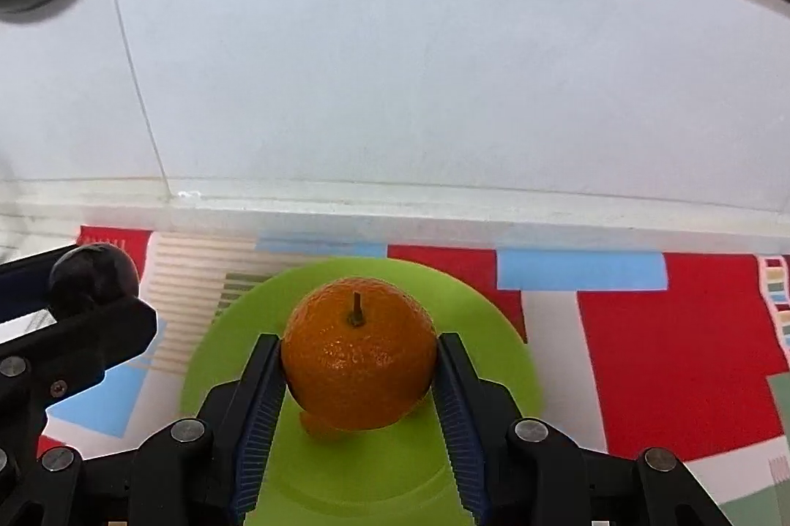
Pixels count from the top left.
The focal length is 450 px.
Is the large orange located at (357,343) less than 8 centimetres wide from edge to edge? Yes.
Assuming the large orange located at (357,343) stays put, should the green plate located at (370,502) be carried down or up in the picture to reach it? up
Along the camera's depth axis, is the green plate located at (370,502) farther or closer than the large orange located at (357,343)? farther
